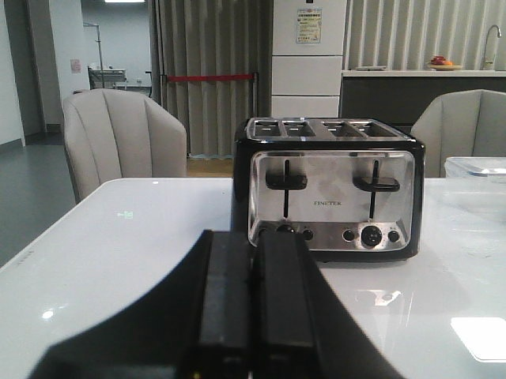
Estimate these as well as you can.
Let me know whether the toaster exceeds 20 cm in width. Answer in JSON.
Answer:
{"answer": true}
